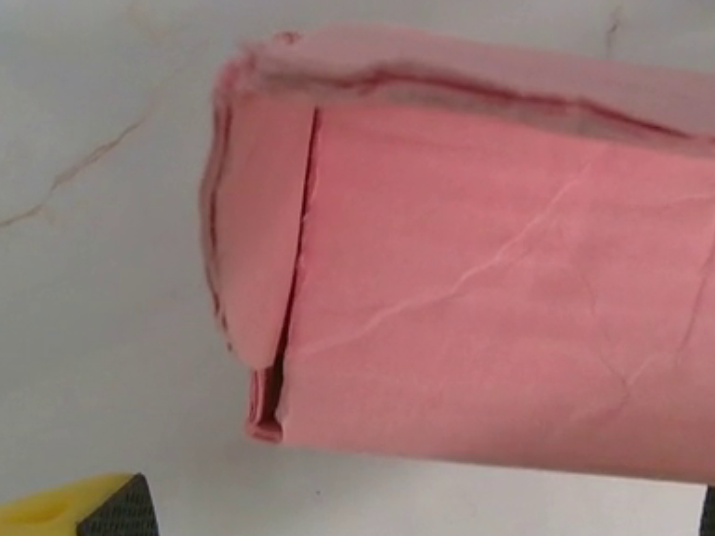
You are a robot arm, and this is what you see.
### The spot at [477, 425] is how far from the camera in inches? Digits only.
2.7

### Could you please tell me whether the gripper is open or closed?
The gripper appears to be open, with its fingertips far apart at the edges of the view.

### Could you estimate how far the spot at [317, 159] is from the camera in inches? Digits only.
2.5

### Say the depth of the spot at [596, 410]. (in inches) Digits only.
2.6

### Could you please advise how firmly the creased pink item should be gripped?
Gently, to avoid crushing it.

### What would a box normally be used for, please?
A box is normally used for holding, storing or carrying things.

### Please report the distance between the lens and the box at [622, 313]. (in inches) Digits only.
2.5

